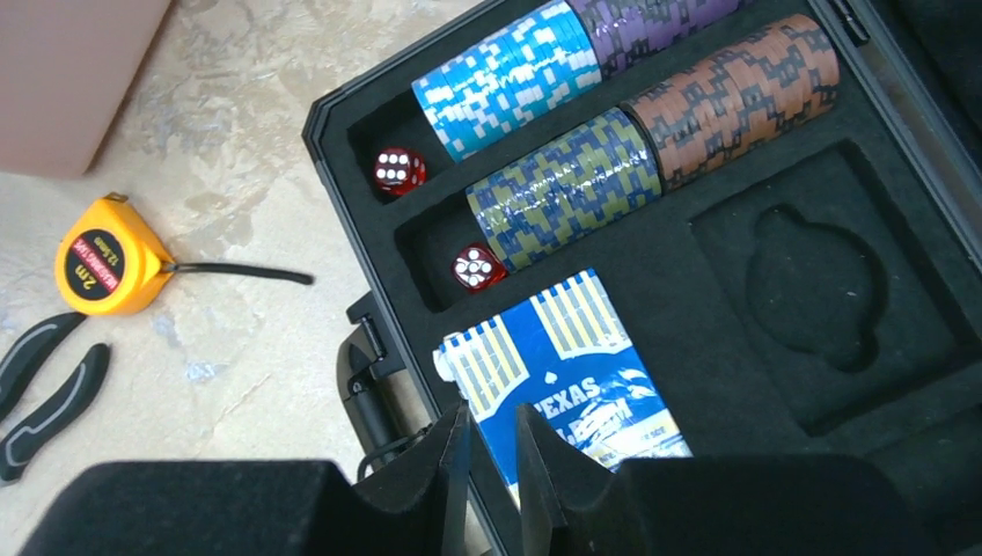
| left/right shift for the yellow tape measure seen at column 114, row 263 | left by 21 centimetres |
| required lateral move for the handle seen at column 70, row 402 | left |
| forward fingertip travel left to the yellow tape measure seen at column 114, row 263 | 13 centimetres |
